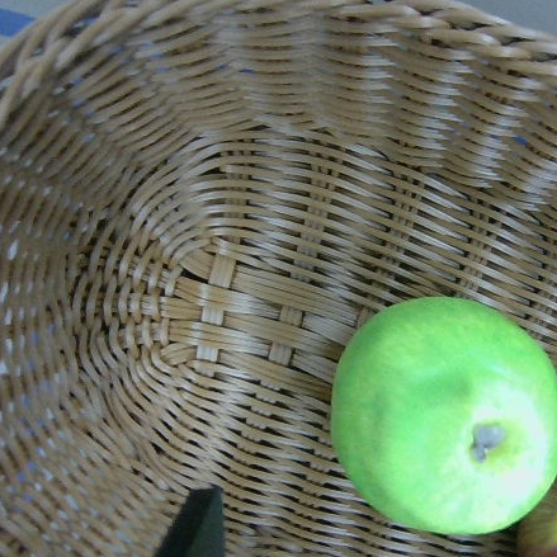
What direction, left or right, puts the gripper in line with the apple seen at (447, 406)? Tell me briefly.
Right for the apple seen at (447, 406).
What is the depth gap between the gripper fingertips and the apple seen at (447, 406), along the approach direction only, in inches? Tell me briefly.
0.9in more.
